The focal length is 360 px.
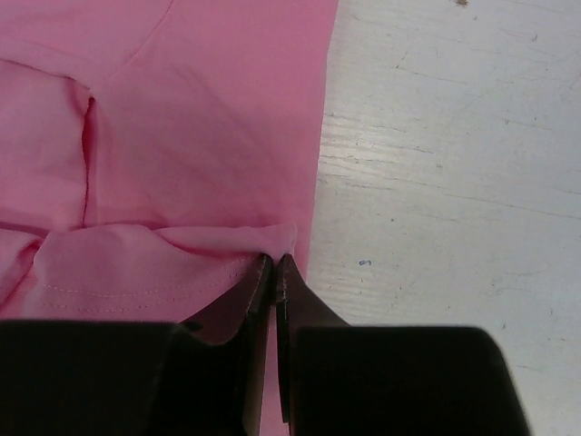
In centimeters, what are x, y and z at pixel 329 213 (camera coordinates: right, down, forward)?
(2.1, -0.6, 18.8)

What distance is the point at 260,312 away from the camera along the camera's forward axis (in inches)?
3.43

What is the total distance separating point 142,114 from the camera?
163 millimetres

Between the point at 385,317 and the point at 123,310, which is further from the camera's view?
the point at 385,317

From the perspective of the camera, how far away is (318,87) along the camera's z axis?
172mm

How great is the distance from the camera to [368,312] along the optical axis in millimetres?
201

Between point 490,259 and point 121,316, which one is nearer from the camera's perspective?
point 121,316

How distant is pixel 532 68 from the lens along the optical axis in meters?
0.184

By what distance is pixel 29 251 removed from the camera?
0.172 metres

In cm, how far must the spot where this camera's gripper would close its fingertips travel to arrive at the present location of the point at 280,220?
3.4

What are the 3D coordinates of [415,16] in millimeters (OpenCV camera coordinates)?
(62, -102, 174)

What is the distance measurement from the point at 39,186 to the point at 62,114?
36mm

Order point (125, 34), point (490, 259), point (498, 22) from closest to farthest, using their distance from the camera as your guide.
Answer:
1. point (125, 34)
2. point (498, 22)
3. point (490, 259)

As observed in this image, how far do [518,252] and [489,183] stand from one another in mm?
45

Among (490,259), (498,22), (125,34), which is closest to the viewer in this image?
(125,34)

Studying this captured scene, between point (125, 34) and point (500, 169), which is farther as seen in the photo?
point (500, 169)

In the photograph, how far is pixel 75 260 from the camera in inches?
6.66

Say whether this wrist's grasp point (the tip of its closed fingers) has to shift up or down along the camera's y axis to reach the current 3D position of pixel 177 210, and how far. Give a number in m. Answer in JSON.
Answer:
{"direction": "up", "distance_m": 0.023}

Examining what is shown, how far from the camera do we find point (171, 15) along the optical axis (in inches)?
6.21

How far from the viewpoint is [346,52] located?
0.174 metres

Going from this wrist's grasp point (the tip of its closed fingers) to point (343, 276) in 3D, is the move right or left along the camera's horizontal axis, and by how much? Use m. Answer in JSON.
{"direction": "right", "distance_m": 0.035}

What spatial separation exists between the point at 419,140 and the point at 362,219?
0.051 meters

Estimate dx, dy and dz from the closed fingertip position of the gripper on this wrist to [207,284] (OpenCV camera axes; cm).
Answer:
(-3.2, 1.2, 1.6)

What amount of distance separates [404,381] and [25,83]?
198mm

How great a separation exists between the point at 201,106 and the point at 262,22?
0.048 m

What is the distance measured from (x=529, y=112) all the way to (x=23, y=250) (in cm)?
26.8

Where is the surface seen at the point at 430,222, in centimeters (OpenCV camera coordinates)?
(7.7, 0.0, 19.4)
